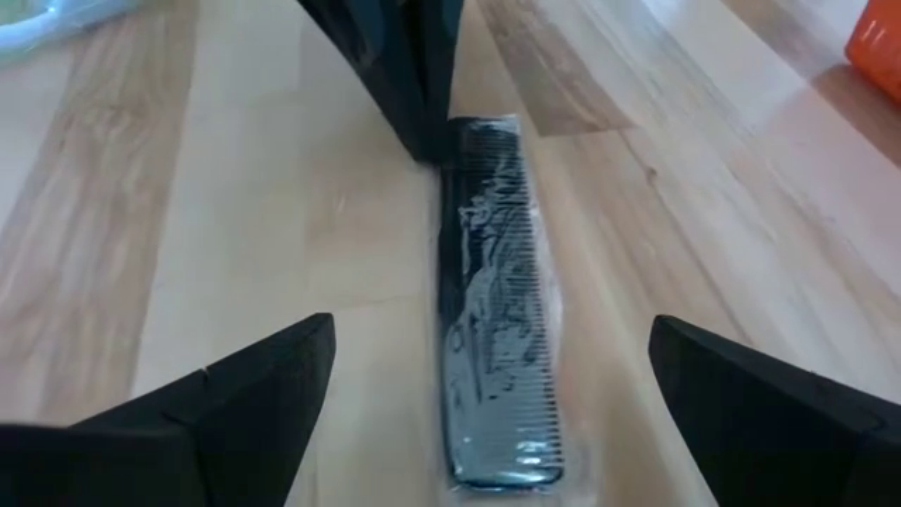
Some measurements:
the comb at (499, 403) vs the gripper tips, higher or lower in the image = lower
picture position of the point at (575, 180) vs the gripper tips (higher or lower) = higher
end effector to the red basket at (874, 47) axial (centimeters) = 12.1
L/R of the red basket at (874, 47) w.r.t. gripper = right
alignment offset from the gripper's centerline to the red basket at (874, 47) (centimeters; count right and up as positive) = [17.3, 7.0]
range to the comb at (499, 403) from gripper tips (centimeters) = 1.9
